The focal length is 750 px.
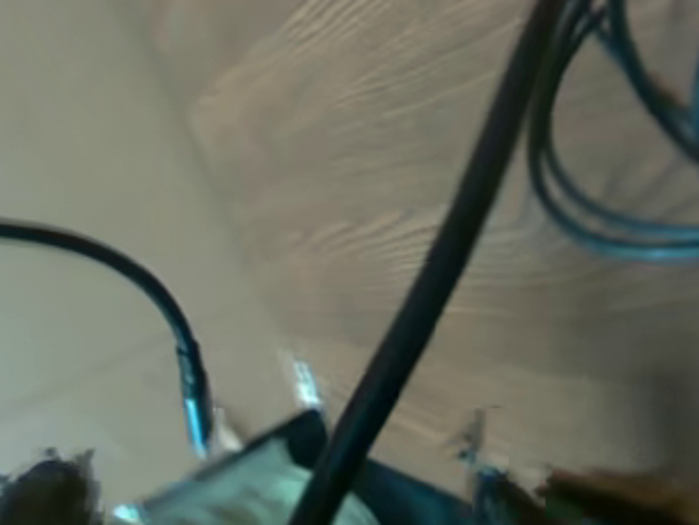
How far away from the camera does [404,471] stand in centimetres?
75.9

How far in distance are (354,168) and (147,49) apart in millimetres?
397

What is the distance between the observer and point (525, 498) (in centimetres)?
8.4

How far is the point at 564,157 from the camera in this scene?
1.255 ft

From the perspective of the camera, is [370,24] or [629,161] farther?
[370,24]

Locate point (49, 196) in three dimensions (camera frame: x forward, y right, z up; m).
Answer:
(0.783, -0.328, 0.073)

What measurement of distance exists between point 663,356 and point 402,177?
0.672 feet

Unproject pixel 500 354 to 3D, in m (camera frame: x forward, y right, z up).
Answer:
(0.514, 0.100, -0.061)

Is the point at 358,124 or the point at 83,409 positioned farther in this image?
the point at 83,409

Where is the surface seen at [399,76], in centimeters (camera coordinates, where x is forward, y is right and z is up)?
(46.4, 3.1, 11.6)

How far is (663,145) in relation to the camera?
1.092 feet

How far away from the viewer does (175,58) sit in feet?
2.578

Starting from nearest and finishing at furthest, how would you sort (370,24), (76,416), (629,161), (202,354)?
(629,161)
(370,24)
(76,416)
(202,354)

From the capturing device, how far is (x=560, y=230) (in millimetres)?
411

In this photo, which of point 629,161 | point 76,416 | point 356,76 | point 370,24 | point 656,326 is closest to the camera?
point 629,161

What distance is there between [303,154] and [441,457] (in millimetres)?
291

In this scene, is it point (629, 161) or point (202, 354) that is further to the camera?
point (202, 354)

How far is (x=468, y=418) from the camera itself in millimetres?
593

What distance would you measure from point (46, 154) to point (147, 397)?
0.291m

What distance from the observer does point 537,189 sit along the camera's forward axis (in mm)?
411

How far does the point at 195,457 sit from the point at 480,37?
615mm

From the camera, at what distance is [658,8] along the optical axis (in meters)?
0.303

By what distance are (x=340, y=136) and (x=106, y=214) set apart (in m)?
0.363
